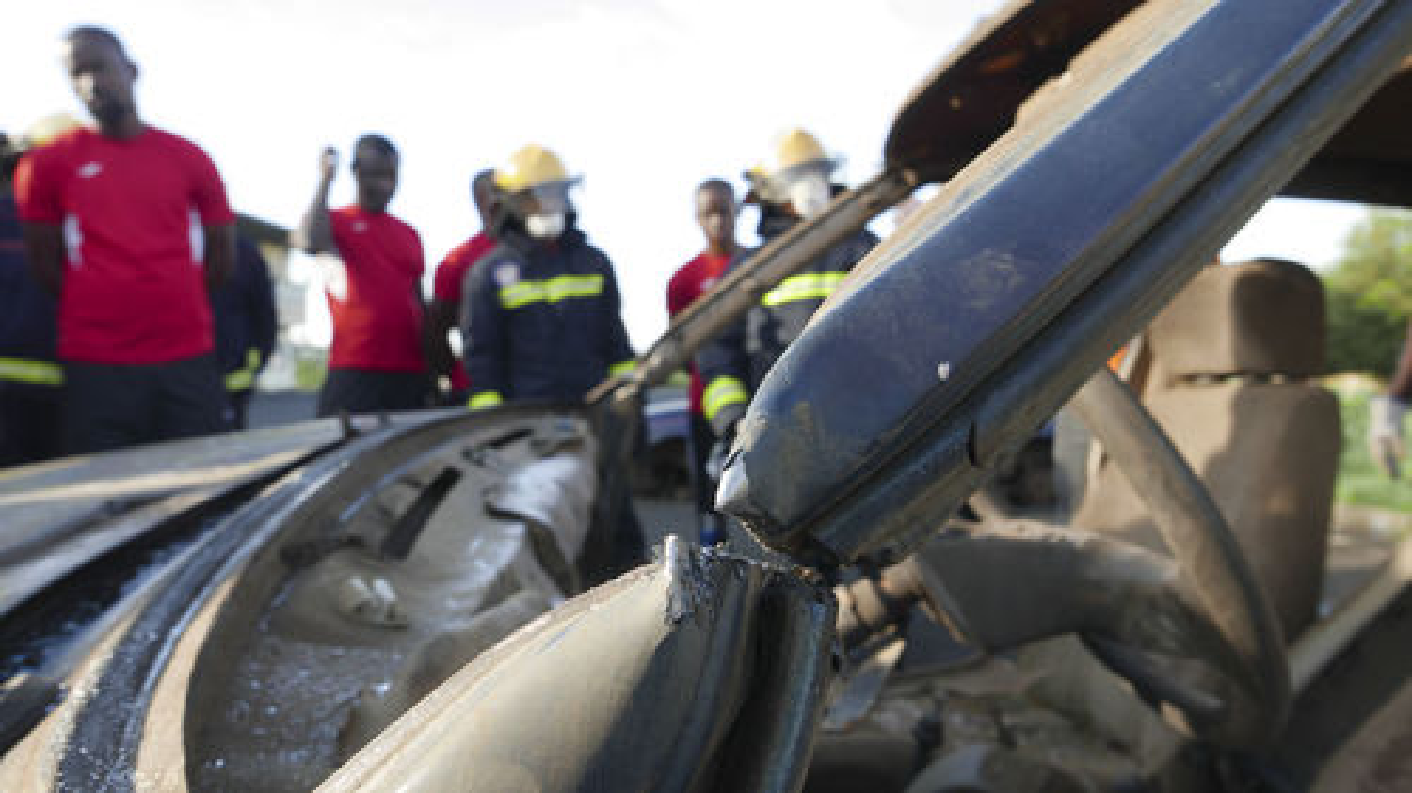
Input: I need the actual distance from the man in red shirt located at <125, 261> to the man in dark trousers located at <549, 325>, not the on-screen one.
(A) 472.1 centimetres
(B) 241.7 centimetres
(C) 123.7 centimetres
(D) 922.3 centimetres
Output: (C) 123.7 centimetres
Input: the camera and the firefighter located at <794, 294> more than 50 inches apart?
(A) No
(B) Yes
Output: (B) Yes
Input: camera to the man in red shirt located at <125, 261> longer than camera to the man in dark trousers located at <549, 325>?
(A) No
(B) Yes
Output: (A) No
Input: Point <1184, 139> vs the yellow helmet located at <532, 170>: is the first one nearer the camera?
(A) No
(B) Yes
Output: (B) Yes
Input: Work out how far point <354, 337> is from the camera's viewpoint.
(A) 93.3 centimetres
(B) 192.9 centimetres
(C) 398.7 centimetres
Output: (C) 398.7 centimetres
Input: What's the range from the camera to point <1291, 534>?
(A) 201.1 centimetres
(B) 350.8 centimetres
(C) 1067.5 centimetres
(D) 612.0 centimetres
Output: (A) 201.1 centimetres
